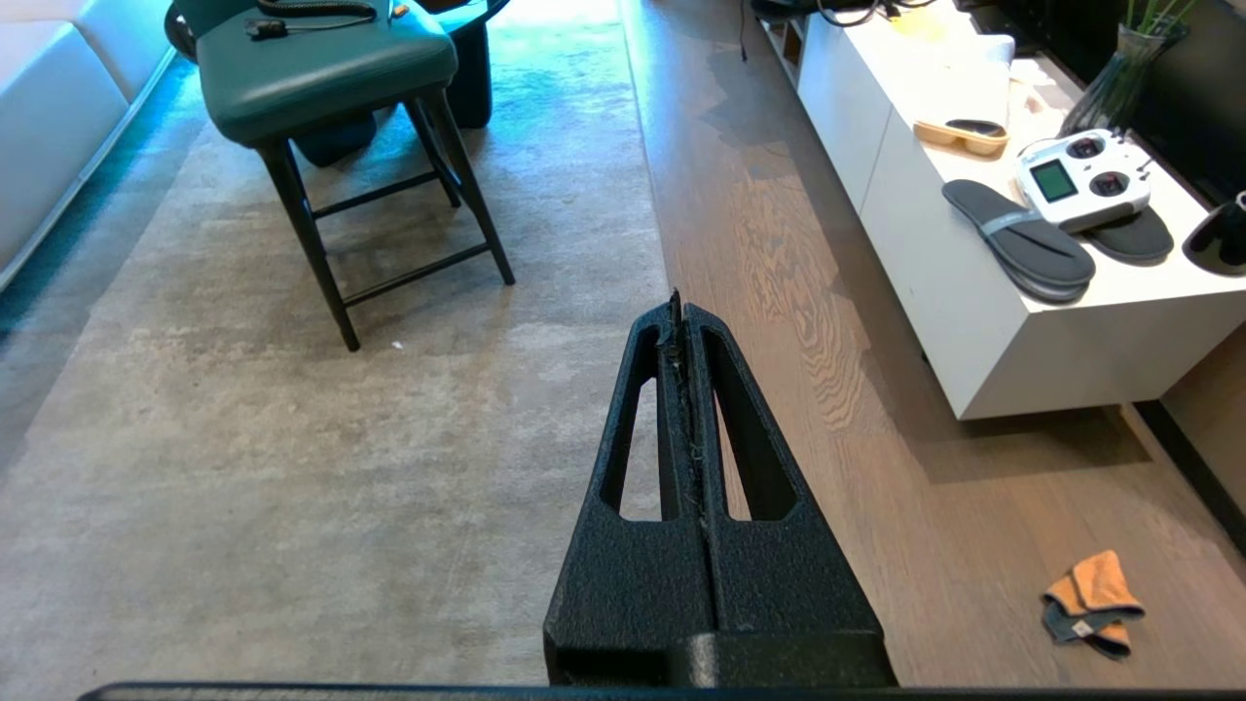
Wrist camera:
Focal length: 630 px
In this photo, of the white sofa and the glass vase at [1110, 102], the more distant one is the white sofa.
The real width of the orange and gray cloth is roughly 132 mm.
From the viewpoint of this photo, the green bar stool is 1019 mm away.
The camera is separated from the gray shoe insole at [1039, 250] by 941 mm.
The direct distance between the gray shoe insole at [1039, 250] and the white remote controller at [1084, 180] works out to 167 mm.
